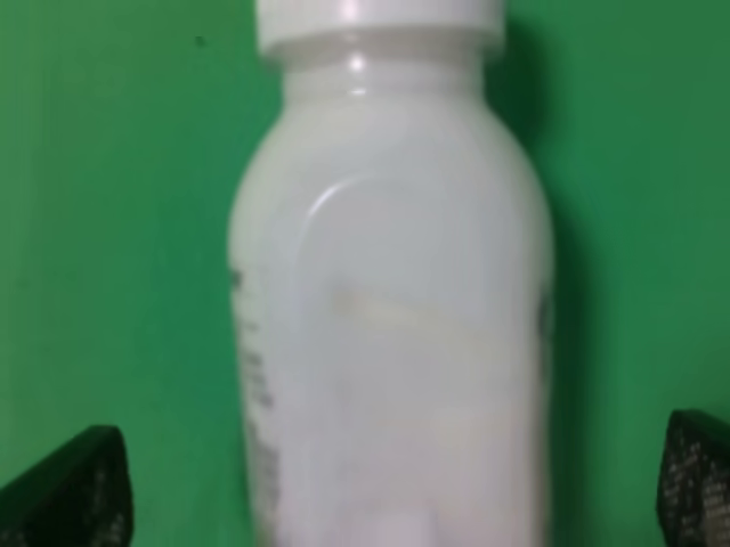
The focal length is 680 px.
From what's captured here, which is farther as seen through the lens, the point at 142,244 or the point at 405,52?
the point at 142,244

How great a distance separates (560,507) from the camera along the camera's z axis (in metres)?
0.138

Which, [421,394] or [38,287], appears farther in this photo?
[38,287]

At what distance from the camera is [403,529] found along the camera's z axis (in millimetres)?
94

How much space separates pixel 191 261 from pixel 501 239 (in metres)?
0.068

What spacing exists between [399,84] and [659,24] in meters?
0.064

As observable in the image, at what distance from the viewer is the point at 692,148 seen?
12.8 cm

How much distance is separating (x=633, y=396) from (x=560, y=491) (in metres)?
0.024

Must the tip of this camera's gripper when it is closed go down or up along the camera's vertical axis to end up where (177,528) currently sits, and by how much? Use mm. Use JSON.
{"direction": "down", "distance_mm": 20}

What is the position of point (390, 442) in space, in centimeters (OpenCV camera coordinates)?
(0.4, 2.2, 9.2)

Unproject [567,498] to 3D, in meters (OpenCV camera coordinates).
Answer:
(0.041, 0.044, 0.138)

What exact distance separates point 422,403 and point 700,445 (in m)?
0.048

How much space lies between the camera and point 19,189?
0.435ft

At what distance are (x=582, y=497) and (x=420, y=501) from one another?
58 mm

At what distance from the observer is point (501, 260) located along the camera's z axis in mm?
90

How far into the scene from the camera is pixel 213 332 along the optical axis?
5.37 inches

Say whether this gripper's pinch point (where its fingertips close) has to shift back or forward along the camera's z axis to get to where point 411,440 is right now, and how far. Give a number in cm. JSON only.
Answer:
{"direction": "back", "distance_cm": 2.7}

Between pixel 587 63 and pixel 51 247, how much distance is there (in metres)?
0.107

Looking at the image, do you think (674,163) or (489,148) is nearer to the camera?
(489,148)

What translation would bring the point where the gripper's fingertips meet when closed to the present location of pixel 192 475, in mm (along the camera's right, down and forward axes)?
(-39, 9, 21)

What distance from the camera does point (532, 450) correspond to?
0.097 m

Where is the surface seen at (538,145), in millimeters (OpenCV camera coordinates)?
(33, -25, 129)

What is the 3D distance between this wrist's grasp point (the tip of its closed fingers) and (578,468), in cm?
4.3

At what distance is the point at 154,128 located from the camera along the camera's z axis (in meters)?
0.130

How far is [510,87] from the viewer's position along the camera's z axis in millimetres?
128
